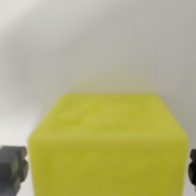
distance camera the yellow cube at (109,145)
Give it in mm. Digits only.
71
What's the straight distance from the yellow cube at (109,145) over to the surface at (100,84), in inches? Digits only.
2.1
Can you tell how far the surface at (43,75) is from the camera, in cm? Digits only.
11.8
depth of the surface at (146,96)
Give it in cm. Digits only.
11.6
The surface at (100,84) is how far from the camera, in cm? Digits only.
11.8
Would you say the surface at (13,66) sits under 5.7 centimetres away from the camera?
no
